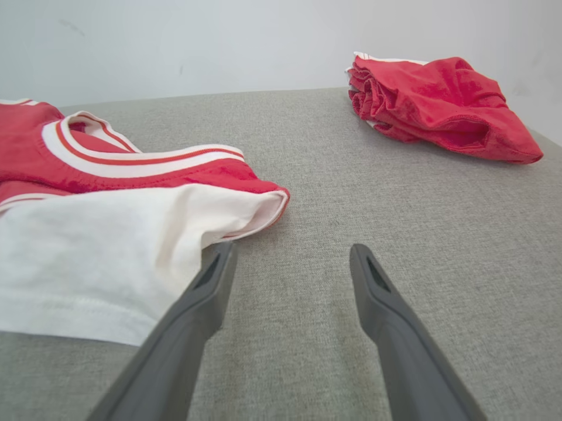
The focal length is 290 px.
[INFO] farther from viewpoint the folded red garment at x=438, y=105 vs pixel x=267, y=386: the folded red garment at x=438, y=105
[INFO] pixel x=105, y=240 depth estimate: 12.7 cm
[INFO] pixel x=336, y=324/pixel x=295, y=42 closer to camera: pixel x=336, y=324
[INFO] dist pixel x=333, y=386 to the folded red garment at x=438, y=105: 21.9 cm
[INFO] depth of pixel x=64, y=245: 13.0 cm
[INFO] range offset pixel x=443, y=247 behind pixel x=333, y=386: 4.7 cm
[INFO] pixel x=443, y=247 ↔ pixel x=64, y=245 distance: 19.8 cm
